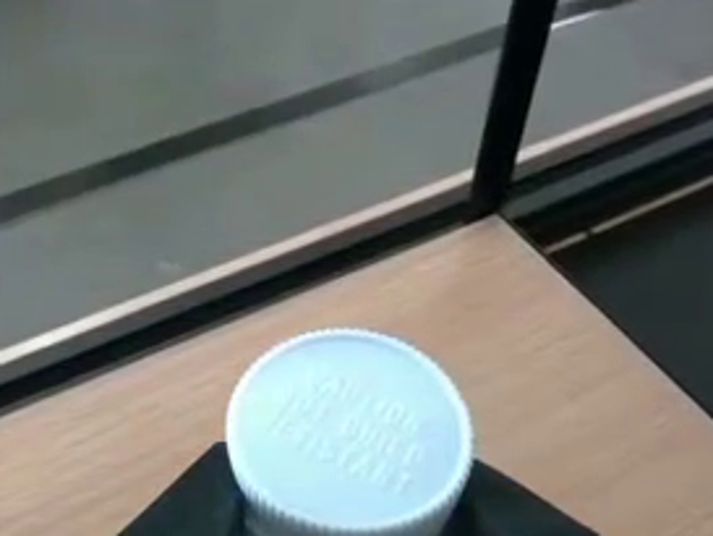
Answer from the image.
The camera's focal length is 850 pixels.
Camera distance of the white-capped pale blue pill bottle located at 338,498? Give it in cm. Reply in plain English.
In camera coordinates, the white-capped pale blue pill bottle located at 338,498 has a depth of 9 centimeters.
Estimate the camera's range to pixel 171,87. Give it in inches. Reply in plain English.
Looking through the camera, pixel 171,87 is about 69 inches away.
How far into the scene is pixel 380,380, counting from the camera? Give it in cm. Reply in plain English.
The range from the camera to pixel 380,380 is 10 centimeters.
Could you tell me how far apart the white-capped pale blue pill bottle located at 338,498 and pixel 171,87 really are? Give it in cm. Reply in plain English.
Measured in 3D, the distance from the white-capped pale blue pill bottle located at 338,498 to pixel 171,87 is 176 centimeters.
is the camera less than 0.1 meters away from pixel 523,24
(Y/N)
N
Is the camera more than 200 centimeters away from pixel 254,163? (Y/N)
N
